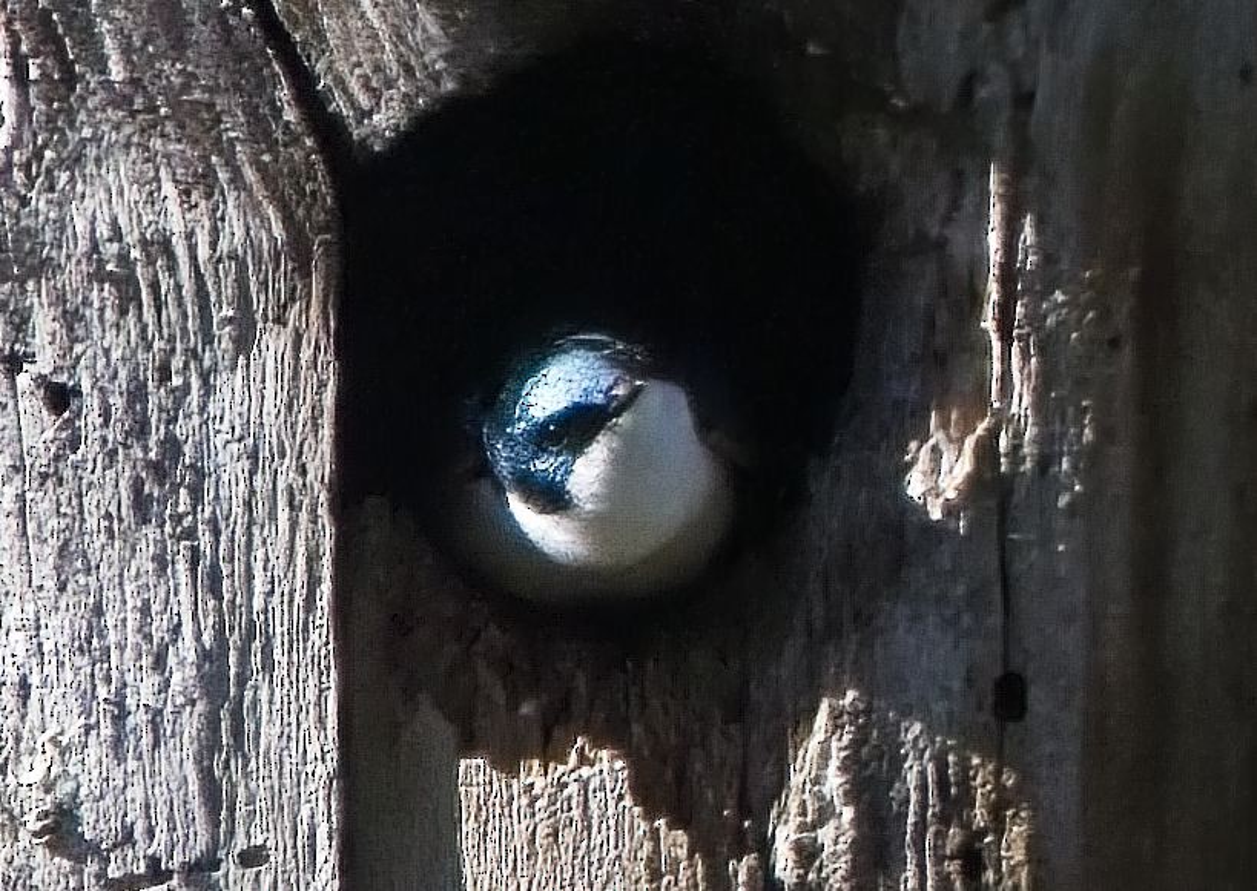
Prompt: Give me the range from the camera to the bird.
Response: ~23.0 cm

